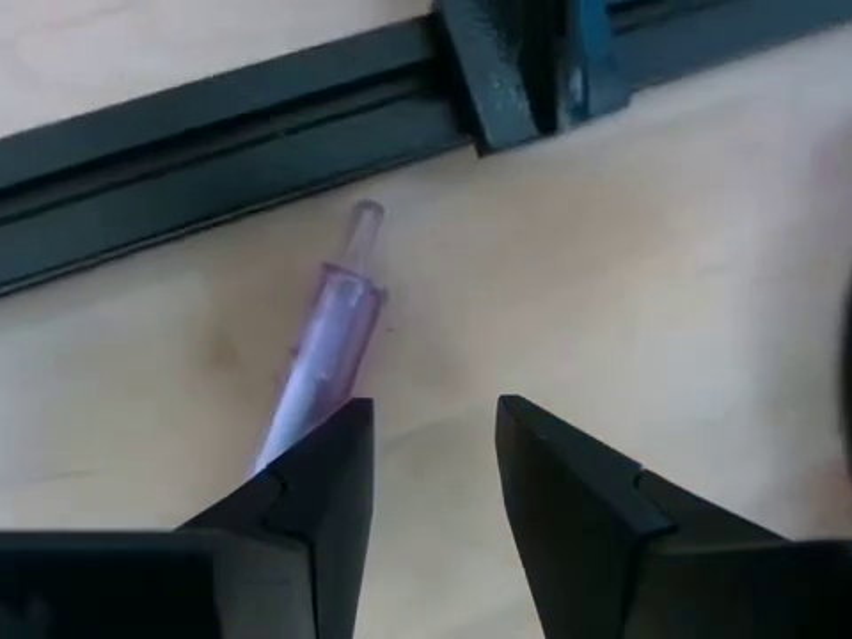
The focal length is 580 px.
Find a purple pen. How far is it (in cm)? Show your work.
Pixel: (322, 347)
Edges: (302, 334), (362, 355)
Span in the image = sqrt((362 - 302)**2 + (355 - 334)**2) = 64 px
Physical span ~ 1.2 cm
Distance = focal length * physical span / span in the image = 580 * 1.2 / 64 = 10.9 cm
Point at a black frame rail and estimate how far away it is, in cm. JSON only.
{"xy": [171, 151], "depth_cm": 8.5}
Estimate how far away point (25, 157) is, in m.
0.080
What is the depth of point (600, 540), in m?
0.066
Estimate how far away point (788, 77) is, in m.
0.118
